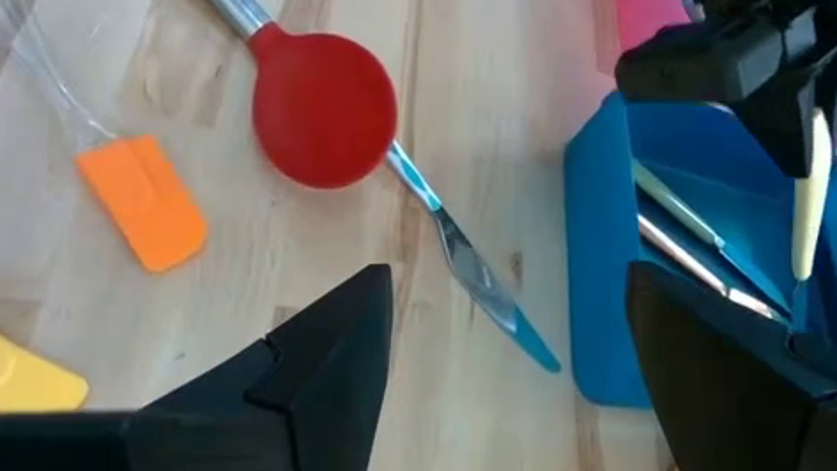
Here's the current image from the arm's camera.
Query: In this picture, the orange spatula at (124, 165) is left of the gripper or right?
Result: left
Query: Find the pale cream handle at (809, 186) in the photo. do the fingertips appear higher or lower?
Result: lower
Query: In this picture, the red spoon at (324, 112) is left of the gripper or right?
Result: left
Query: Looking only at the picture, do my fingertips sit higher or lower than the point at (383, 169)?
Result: lower
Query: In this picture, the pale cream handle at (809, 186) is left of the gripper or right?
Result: right
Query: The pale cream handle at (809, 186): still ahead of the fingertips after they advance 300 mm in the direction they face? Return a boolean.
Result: false
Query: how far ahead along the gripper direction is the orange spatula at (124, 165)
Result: 13.9 cm
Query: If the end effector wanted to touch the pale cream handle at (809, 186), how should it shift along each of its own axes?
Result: 16.0 cm to the right, then 4.1 cm down, then 17.3 cm forward
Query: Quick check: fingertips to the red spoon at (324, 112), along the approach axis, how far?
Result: 17.3 cm
